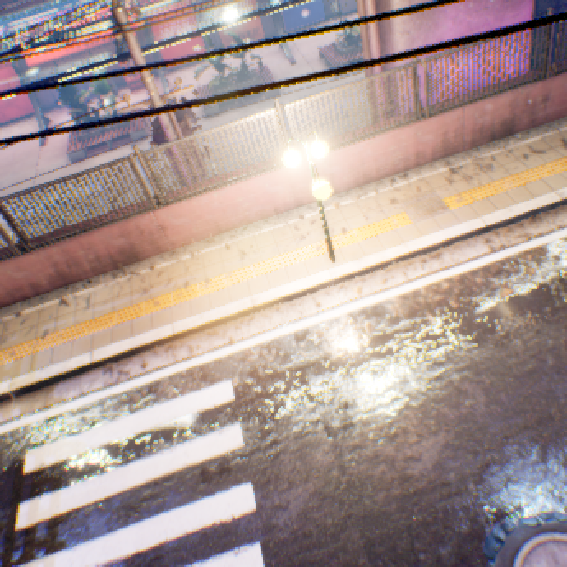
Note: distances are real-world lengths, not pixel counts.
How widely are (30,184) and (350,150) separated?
20650 mm

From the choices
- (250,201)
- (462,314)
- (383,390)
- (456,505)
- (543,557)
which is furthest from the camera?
(250,201)

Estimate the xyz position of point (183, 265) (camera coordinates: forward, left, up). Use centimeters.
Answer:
(979, 186, 40)

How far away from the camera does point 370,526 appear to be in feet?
21.5

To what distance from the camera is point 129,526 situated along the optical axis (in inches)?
282

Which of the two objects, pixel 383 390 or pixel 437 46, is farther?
pixel 383 390

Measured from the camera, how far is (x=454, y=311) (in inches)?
320

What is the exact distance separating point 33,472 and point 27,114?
27.7 meters

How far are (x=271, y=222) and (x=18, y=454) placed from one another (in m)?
5.50

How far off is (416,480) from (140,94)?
27814mm

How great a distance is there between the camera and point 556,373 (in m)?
7.18

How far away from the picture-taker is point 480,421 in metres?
7.02

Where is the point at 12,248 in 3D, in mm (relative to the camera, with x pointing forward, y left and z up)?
(9137, 4737, 656)

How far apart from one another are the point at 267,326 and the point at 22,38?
2659 centimetres

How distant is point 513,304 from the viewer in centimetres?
798

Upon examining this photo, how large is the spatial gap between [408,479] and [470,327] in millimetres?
2370

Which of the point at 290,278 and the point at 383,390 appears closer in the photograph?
the point at 383,390

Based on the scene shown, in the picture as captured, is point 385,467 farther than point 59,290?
No

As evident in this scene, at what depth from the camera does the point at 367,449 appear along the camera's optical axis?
23.3ft

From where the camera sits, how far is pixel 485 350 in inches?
300

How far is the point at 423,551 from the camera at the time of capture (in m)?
6.28

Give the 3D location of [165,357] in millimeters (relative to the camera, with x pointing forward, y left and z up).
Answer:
(8755, 1916, -1121)

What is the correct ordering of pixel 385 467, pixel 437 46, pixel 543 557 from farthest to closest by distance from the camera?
pixel 385 467
pixel 543 557
pixel 437 46
